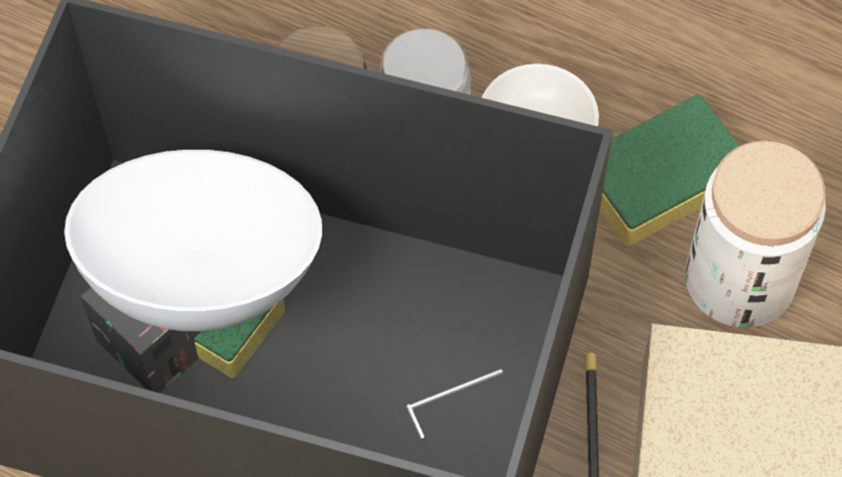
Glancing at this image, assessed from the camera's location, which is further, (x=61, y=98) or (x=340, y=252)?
(x=340, y=252)

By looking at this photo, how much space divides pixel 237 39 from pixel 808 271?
1.544 ft

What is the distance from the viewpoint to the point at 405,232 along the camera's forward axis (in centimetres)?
147.9

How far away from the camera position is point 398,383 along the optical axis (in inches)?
56.28

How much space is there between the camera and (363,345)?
144.3 centimetres

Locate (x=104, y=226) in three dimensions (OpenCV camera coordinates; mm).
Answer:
(-219, -9, 1361)

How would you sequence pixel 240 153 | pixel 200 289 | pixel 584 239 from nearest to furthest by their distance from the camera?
pixel 584 239 → pixel 200 289 → pixel 240 153

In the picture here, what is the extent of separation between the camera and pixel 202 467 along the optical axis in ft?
4.19

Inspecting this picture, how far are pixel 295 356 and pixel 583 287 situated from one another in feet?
0.71

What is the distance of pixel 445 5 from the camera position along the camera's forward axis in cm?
158.1

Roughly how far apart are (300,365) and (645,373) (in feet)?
0.82

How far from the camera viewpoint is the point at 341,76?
4.275 feet

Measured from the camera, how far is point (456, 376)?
56.37 inches

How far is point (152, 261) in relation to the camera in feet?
4.50

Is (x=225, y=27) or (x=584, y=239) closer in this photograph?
(x=584, y=239)

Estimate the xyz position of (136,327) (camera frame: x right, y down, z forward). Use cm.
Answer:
(-19.7, 6.2, 136.3)

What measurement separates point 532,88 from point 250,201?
269 millimetres

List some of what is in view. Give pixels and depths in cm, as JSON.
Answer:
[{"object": "jar", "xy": [755, 234], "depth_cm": 132.6}, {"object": "bowl", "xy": [193, 238], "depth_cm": 139.2}]
